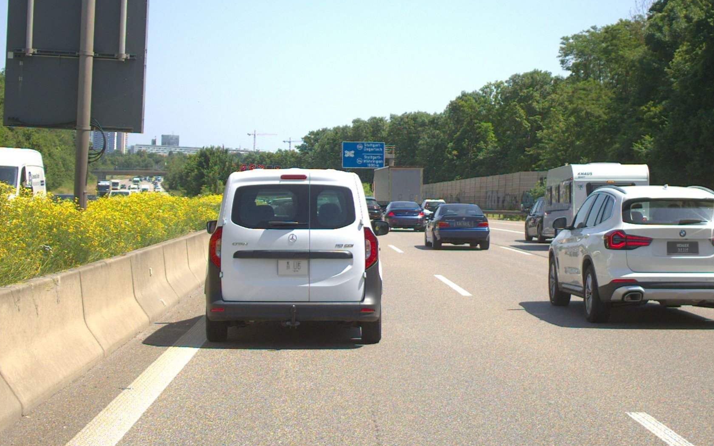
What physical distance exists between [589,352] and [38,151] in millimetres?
25265

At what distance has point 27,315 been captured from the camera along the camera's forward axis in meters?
10.5

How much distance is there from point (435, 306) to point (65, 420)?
425 inches

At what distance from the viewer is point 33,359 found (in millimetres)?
10517

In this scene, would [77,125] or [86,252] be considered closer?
[86,252]

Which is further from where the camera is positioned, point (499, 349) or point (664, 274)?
point (664, 274)

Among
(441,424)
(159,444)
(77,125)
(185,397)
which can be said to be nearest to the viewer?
(159,444)

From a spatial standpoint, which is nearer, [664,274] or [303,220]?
[303,220]

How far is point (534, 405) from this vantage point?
1070 centimetres

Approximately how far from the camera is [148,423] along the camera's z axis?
386 inches

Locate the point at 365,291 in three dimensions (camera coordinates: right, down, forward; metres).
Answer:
(0.08, 0.66, 14.05)

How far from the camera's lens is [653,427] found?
31.7 ft

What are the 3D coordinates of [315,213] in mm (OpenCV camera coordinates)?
(-393, -97, 13931)

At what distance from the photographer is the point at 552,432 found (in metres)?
9.49

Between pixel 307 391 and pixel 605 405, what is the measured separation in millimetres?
2300

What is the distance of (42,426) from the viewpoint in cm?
951

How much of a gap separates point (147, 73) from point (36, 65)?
1440 millimetres

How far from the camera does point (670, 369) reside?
13.0 m

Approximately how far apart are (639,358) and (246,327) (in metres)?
3.86

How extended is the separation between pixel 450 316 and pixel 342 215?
491 cm

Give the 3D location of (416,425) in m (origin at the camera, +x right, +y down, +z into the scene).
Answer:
(0.40, 1.36, 9.81)

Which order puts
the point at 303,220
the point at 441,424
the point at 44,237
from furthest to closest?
the point at 303,220
the point at 44,237
the point at 441,424

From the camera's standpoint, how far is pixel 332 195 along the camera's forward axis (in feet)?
46.2
